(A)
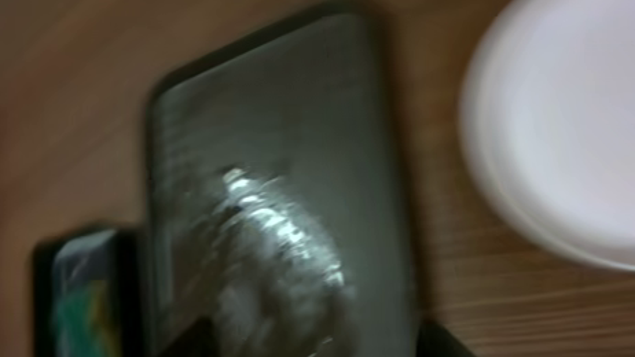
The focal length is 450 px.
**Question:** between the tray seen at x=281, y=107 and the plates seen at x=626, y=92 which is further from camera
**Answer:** The tray.

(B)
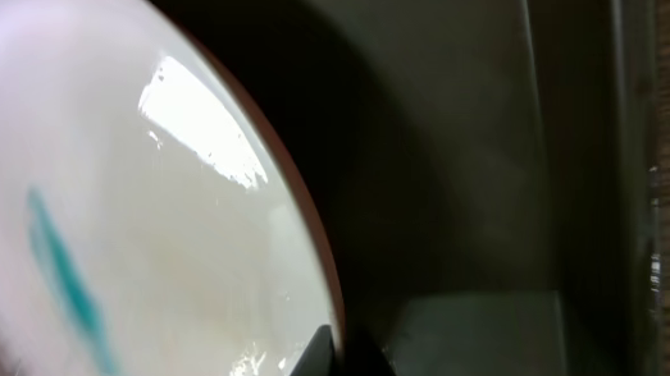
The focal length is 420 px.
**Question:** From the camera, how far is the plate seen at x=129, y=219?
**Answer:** Roughly 4.8 inches.

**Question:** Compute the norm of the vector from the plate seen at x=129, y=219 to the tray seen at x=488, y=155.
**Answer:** Roughly 3.9 inches.

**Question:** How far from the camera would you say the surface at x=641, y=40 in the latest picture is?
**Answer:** Roughly 2.8 inches.

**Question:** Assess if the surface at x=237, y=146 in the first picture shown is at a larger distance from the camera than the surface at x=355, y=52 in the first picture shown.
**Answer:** Yes.

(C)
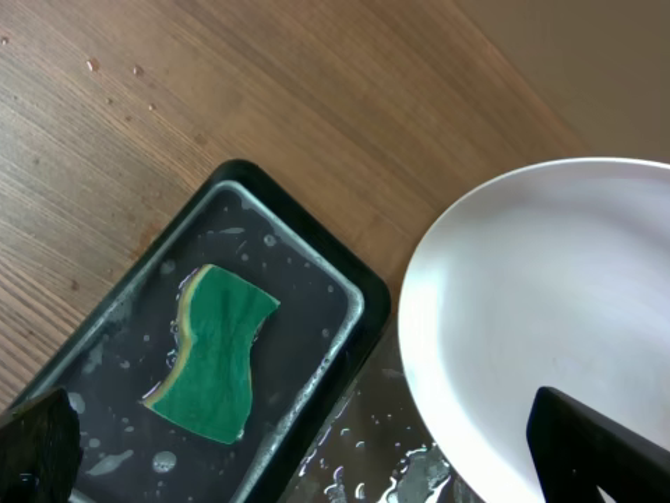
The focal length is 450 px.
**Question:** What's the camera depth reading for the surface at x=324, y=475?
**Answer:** Roughly 15.1 inches.

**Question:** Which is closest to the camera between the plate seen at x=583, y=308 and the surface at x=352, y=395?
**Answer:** The plate seen at x=583, y=308.

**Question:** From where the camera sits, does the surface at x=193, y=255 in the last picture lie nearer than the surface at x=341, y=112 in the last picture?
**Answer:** Yes.

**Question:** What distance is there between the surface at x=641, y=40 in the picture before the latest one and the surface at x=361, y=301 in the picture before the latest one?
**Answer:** Roughly 3.2 inches.

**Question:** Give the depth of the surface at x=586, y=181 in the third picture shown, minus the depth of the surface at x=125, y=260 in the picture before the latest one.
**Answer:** 2.0 inches.

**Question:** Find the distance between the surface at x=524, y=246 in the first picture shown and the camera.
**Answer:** Roughly 11.7 inches.

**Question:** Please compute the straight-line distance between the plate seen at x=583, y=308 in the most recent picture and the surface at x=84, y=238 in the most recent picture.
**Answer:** Roughly 12.4 inches.

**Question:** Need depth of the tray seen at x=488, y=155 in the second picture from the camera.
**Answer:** Roughly 3.5 inches.

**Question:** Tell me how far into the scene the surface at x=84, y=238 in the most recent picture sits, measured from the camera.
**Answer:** Roughly 12.6 inches.

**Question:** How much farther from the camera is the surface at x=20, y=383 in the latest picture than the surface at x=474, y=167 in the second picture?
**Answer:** 7.9 inches.

